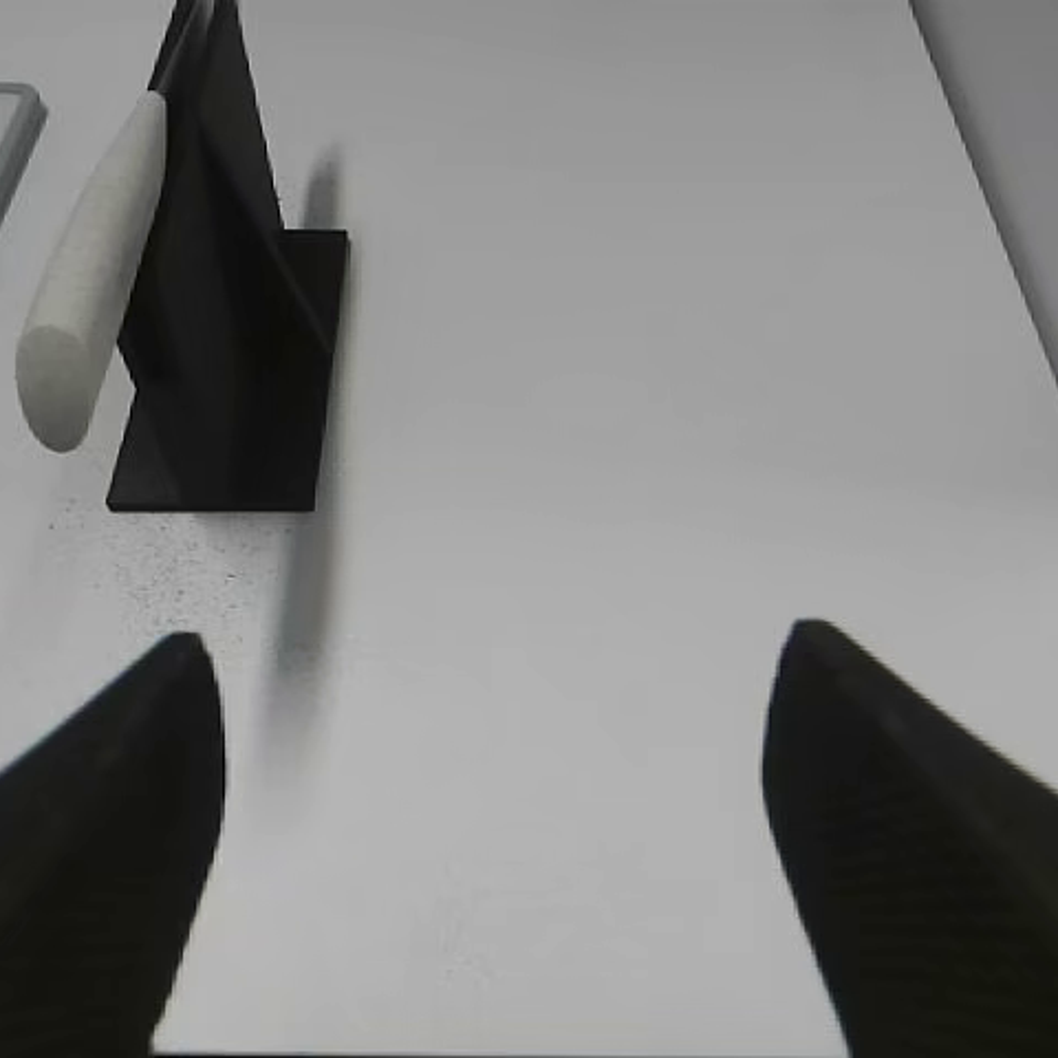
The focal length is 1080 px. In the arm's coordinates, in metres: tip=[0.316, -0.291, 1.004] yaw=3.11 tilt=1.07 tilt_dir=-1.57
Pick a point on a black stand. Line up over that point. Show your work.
Black stand: at (230, 329)
Spot straight below the gripper: below the image
Offset right in the image: about -0.107 m
Offset up in the image: about 0.243 m
Image right, in the arm's axes = (cos(yaw), sin(yaw)) = (cos(3.11), sin(3.11)) = (-1.000, 0.032)
Image up, in the arm's axes = (-sin(yaw), cos(yaw)) = (-0.032, -1.000)
Move = offset right * image right + offset up * image up = -0.107 * (-1.000, 0.032) + 0.243 * (-0.032, -1.000) = (0.099, -0.246) m
Target = tip + move = (0.316, -0.291) + (0.099, -0.246) = (0.415, -0.537) m
Distance to move = sqrt(0.099^2 + (-0.246)^2) = 0.265 m
Already lined up (within 0.02 m)? 0.265 >= 0.02, so no
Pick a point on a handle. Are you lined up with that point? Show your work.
Handle: at (82, 296)
Spot straight below the gripper: below the image
Offset right in the image: about -0.109 m
Offset up in the image: about 0.157 m
Image right, in the arm's axes = (cos(yaw), sin(yaw)) = (cos(3.11), sin(3.11)) = (-1.000, 0.032)
Image up, in the arm's axes = (-sin(yaw), cos(yaw)) = (-0.032, -1.000)
Move = offset right * image right + offset up * image up = -0.109 * (-1.000, 0.032) + 0.157 * (-0.032, -1.000) = (0.104, -0.160) m
Target = tip + move = (0.316, -0.291) + (0.104, -0.160) = (0.420, -0.451) m
Distance to move = sqrt(0.104^2 + (-0.160)^2) = 0.191 m
Lined up (within 0.02 m)? 0.191 >= 0.02, so no
